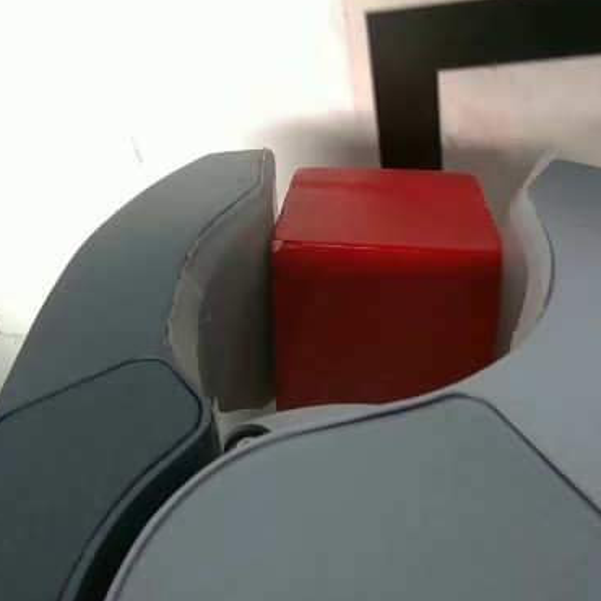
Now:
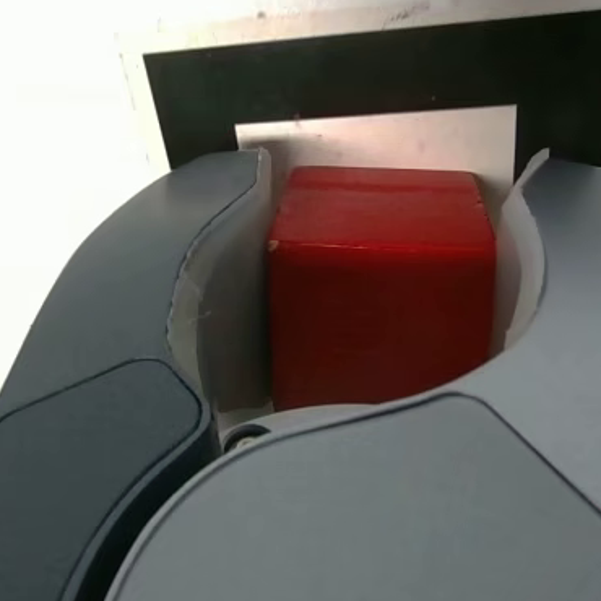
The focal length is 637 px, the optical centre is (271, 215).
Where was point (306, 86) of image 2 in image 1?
[506, 36]
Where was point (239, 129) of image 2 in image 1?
[442, 74]
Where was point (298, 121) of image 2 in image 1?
[495, 66]
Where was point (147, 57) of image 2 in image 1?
[369, 13]
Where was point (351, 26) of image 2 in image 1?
out of view
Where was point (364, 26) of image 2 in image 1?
out of view
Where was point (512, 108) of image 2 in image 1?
out of view
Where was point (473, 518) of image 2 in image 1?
on the gripper
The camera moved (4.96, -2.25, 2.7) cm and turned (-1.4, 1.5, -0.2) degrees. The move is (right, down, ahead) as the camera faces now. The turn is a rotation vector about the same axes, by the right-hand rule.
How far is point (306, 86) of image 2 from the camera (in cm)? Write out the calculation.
Match in image 1: (506, 36)
Lens distortion: small
Without the rotation = (506, 36) rotated by (1.4, -1.5, 0.2) degrees = (489, 22)
Parallax in x = 489 − 306 = 183 px
Pixels from centre = 489 − 271 = 218 px
Depth = (focal length × move right − pixels from centre × move ahead) ÷ parallax = (637 × 4.96 − 218 × 2.7) ÷ 183 = (3159.52 − 588.6) ÷ 183 = 2570.92 ÷ 183 = 14.0 cm
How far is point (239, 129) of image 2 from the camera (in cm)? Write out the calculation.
Match in image 1: (442, 74)
Lens distortion: small
Without the rotation = (442, 74) rotated by (1.4, -1.5, 0.2) degrees = (426, 59)
Parallax in x = 426 − 239 = 187 px
Pixels from centre = 426 − 271 = 155 px
Depth = (focal length × move right − pixels from centre × move ahead) ÷ parallax = (637 × 4.96 − 155 × 2.7) ÷ 187 = (3159.52 − 418.5) ÷ 187 = 2741.02 ÷ 187 = 14.7 cm
